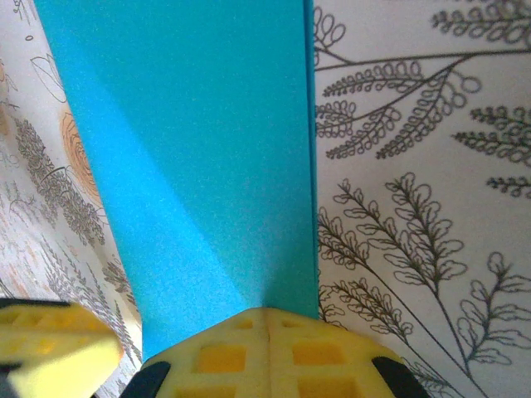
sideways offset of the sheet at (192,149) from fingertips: Left: 0.02 meters
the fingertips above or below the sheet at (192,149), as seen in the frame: Below
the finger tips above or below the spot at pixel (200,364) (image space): Above
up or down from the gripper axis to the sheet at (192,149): Up
